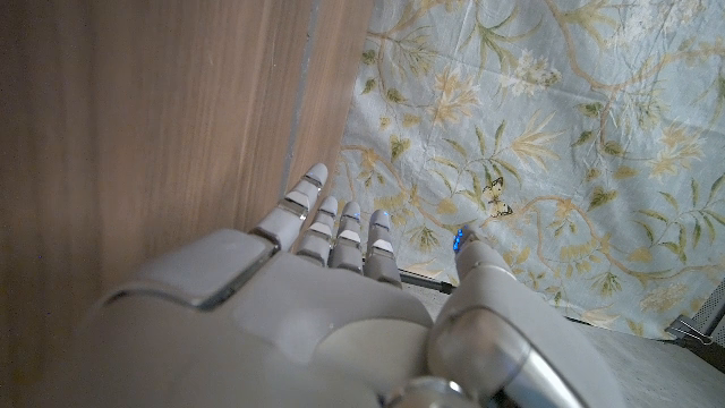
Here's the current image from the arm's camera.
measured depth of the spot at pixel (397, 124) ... 20.9 inches
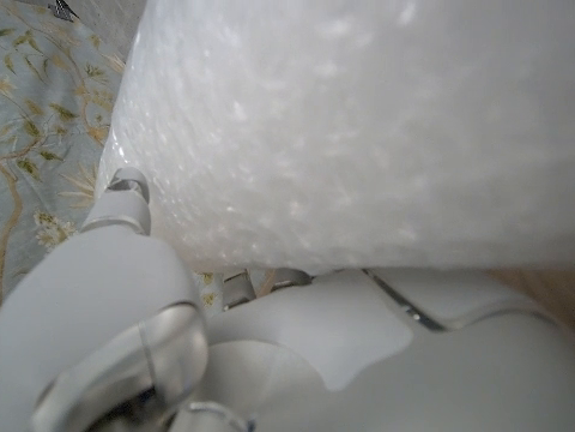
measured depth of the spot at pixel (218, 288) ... 22.3 inches
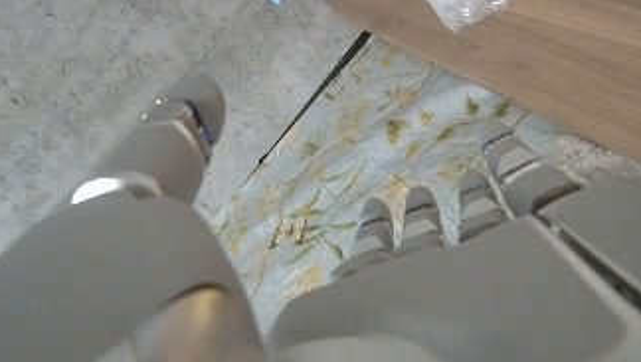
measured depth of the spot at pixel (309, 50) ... 36.8 inches
